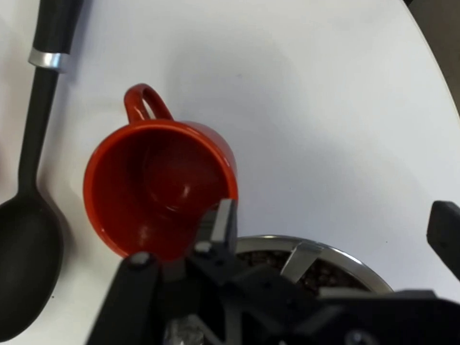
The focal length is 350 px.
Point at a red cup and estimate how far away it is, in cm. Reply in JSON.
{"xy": [159, 187], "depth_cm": 28.7}
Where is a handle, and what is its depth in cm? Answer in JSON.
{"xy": [300, 262], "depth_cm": 28.2}
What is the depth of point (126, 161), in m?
0.262
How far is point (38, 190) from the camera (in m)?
0.276
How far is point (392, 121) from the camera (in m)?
0.278
